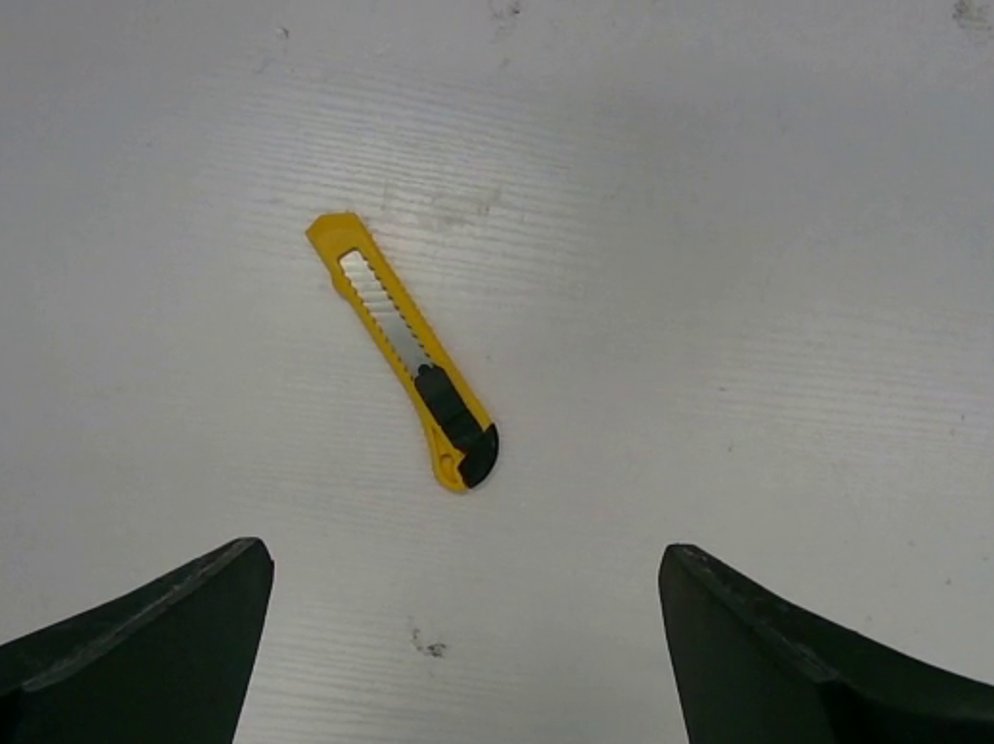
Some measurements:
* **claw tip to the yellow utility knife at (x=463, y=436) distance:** 16.7 cm
